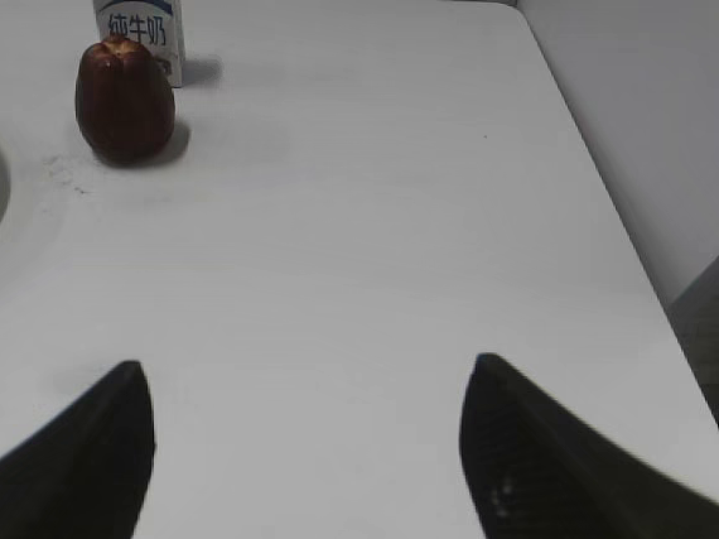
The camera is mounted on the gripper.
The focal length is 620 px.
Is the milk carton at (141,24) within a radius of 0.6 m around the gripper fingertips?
Yes
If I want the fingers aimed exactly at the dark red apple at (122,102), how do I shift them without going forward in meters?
Left 0.122 m, up 0.008 m
